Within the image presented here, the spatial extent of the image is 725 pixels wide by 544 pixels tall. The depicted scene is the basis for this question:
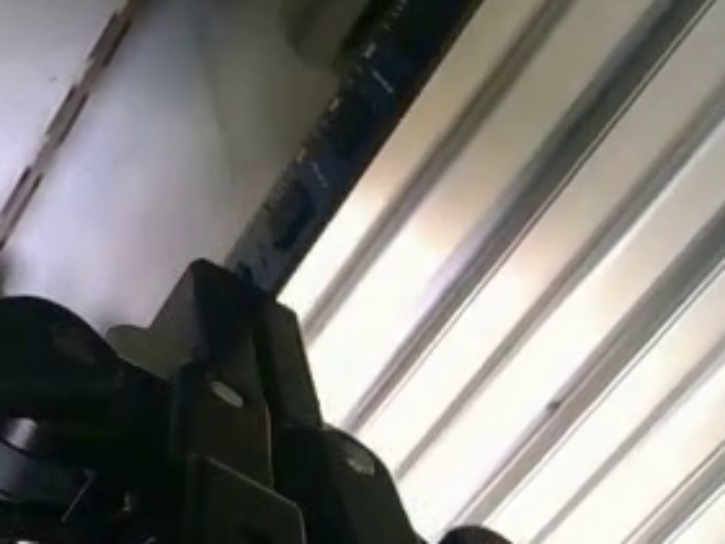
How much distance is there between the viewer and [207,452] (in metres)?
0.101

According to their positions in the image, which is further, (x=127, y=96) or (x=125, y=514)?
(x=127, y=96)

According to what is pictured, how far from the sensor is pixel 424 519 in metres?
0.241

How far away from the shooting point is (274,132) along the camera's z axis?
195 mm

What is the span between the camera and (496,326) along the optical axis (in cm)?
22.5

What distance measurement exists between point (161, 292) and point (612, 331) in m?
0.097

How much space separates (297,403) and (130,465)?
1.02 inches

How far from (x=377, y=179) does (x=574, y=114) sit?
0.039 meters

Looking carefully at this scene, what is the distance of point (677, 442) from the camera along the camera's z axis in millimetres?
241

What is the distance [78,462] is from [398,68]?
0.074 metres

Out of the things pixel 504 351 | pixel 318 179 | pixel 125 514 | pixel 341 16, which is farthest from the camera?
pixel 504 351

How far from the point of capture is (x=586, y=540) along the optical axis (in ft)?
0.815

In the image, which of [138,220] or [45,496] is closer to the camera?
[45,496]

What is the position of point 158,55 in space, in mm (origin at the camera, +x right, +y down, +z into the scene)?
(-37, -40, 187)

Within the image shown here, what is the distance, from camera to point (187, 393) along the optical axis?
0.368 feet

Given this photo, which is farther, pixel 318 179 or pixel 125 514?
pixel 318 179

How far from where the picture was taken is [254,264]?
0.160m

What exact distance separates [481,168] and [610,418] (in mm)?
67

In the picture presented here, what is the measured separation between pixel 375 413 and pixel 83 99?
9.4cm

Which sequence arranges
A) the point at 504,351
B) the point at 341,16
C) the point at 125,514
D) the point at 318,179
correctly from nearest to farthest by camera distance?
the point at 125,514
the point at 318,179
the point at 341,16
the point at 504,351

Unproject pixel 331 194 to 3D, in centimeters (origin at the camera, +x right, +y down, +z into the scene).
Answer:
(-0.5, -1.1, 15.0)

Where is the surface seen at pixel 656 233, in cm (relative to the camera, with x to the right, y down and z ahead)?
(5.9, -0.7, 22.2)

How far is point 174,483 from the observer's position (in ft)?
0.310
